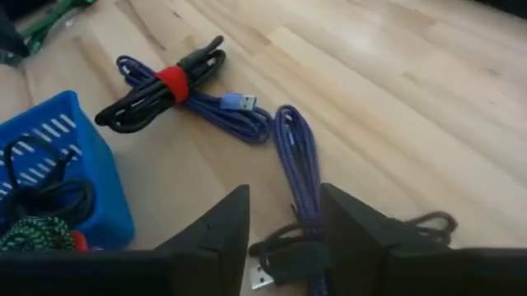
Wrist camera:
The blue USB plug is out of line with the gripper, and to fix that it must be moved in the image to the right.
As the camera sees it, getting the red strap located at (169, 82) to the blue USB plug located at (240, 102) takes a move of 2 inches to the right, 1 inch down and 0 inches forward.
